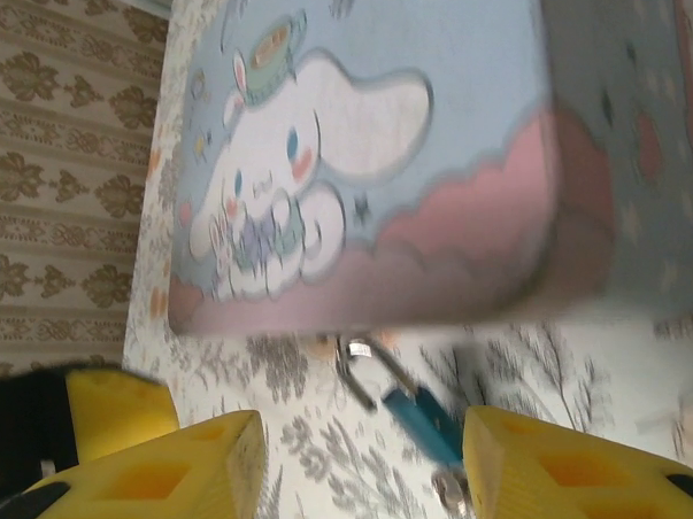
how much further back is the surface at (293, 311) compared to the surface at (493, 434)
Answer in centimeters. Leave out the unit. -> 2.7
Along the camera's depth axis, how much farther is the surface at (364, 451) than the surface at (268, 260)? Answer in centimeters. Leave out the unit. -> 7.4
Quick check: how far is the surface at (121, 99) from the surface at (493, 434)? Answer in centimeters. Leave out the unit. -> 78.0
Distance from the surface at (167, 194) to the surface at (268, 260)? Answer in centimeters. Leave out the unit. -> 46.4
Which lies at a shorter distance from the camera: the surface at (167, 194) or the surface at (121, 99)? -> surface at (167, 194)
Tell me how far it is between the surface at (293, 311) and the surface at (364, 451). Answer in centimeters. Leave out the unit. -> 11.4
Are the camera and the surface at (446, 310) more than 3 cm apart? True or false? -> True.
